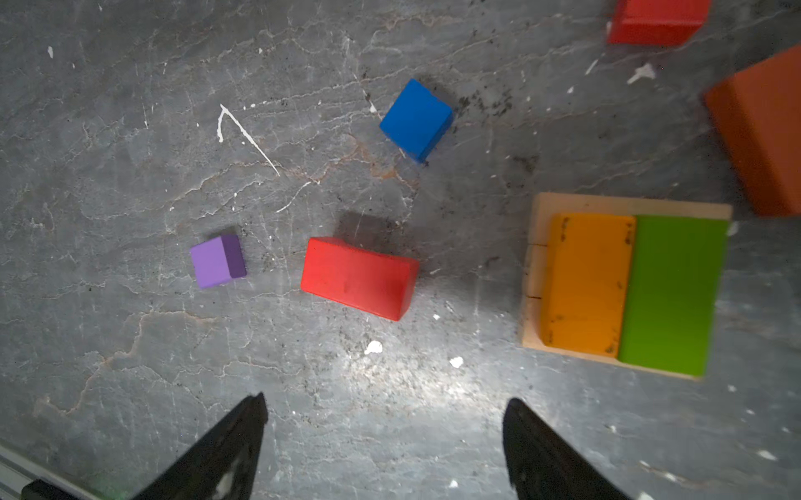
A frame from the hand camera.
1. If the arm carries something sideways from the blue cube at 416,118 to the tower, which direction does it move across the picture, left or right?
right
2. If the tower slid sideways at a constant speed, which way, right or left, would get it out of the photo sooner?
right
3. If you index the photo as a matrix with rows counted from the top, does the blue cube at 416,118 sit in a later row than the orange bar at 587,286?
no
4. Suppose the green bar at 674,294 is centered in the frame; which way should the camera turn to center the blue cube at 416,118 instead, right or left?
left
